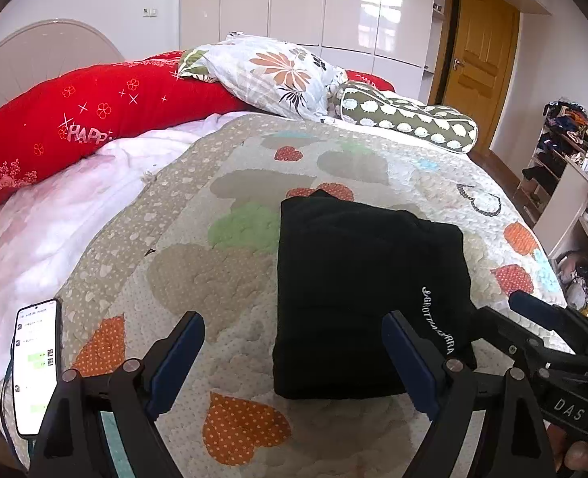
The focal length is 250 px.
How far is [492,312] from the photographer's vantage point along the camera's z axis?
0.108 metres

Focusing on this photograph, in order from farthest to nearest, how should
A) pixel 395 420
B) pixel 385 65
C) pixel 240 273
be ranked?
pixel 385 65
pixel 240 273
pixel 395 420

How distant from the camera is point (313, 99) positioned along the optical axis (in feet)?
1.975

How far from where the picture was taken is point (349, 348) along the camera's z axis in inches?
5.44

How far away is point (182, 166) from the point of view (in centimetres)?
37.3

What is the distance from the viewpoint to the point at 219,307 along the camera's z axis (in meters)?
0.205

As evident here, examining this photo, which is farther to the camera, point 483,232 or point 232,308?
point 483,232

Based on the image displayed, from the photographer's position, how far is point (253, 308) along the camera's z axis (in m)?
0.207

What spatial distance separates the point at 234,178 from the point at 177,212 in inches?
4.14

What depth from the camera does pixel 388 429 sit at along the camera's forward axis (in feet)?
0.437

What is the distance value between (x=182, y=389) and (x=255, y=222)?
19.6cm

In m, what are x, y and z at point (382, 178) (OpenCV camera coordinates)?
(0.146, -0.100, 0.385)

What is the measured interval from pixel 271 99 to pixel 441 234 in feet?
1.650

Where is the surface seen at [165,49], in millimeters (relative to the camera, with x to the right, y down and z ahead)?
(-1104, -1639, 1452)

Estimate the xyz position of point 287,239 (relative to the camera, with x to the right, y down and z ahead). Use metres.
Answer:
(-0.006, 0.000, 0.219)

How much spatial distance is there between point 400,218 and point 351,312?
125mm

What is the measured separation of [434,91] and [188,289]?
2.932 metres

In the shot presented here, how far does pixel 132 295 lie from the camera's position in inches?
7.90

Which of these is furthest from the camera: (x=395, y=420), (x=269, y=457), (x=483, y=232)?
(x=483, y=232)

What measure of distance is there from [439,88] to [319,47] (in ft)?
4.712

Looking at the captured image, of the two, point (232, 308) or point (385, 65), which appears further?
point (385, 65)

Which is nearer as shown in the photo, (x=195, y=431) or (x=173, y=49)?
(x=195, y=431)

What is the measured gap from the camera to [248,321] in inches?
7.76
